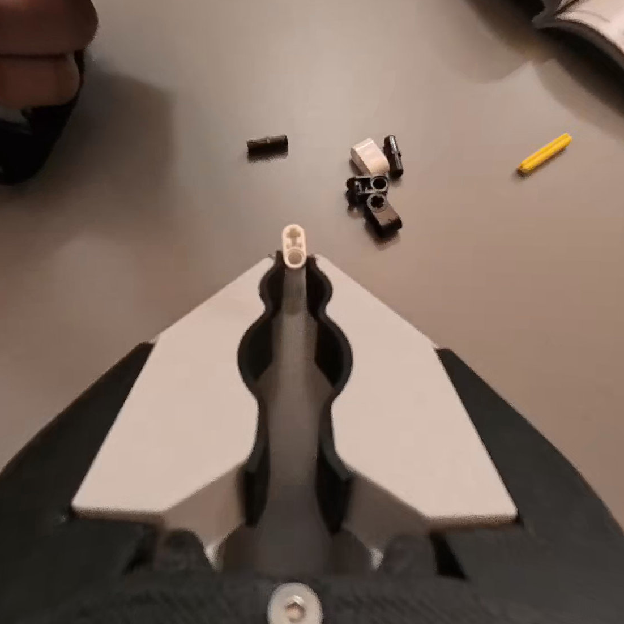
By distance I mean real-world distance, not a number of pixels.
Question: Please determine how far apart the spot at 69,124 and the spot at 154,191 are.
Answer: Roughly 4.9 cm in a straight line.

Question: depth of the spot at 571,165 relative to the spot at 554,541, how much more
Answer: by 11.4 cm

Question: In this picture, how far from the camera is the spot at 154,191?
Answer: Depth: 17.2 cm.

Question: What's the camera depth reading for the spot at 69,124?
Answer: Depth: 18.0 cm.

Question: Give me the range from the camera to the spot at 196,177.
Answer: The spot at 196,177 sits about 17.4 cm away.

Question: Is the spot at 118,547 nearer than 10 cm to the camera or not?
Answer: Yes.

